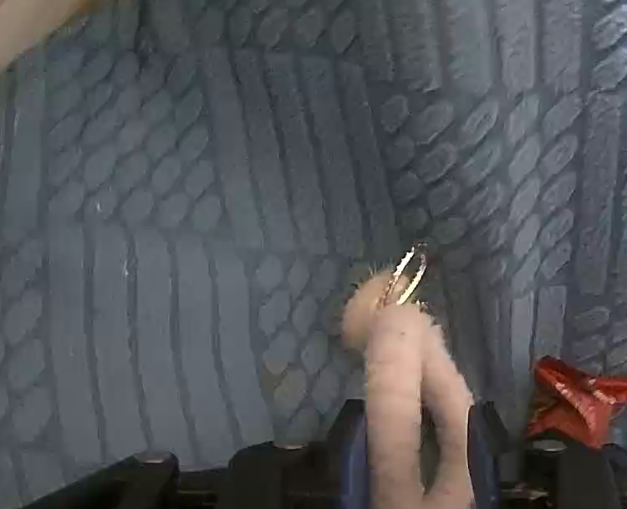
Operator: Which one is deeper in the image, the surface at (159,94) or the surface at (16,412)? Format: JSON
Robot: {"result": "surface at (159,94)"}
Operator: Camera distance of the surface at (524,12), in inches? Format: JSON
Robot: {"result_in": 5.6}
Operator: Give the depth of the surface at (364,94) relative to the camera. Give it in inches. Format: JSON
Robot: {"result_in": 6.5}
